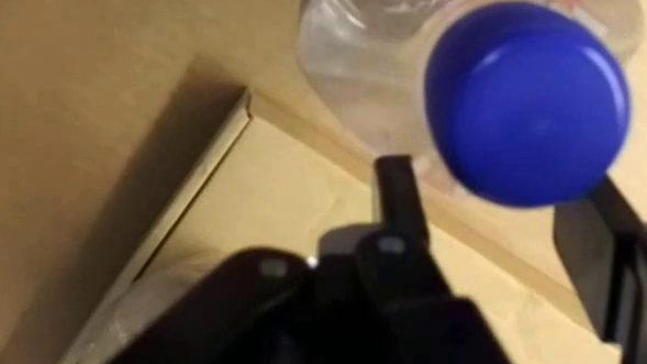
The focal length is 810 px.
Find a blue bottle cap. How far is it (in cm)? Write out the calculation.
Location: (525, 77)
Edges: (429, 59), (617, 153)
Size in the image = sqrt((617 - 429)^2 + (153 - 59)^2) = 210 px
Real size: about 3.2 cm
Distance from the camera = focal length * real size / size in the image = 810 * 3.2 / 210 = 12.3 cm
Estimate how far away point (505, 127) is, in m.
0.120
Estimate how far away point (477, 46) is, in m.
0.121
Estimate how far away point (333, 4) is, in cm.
16.3
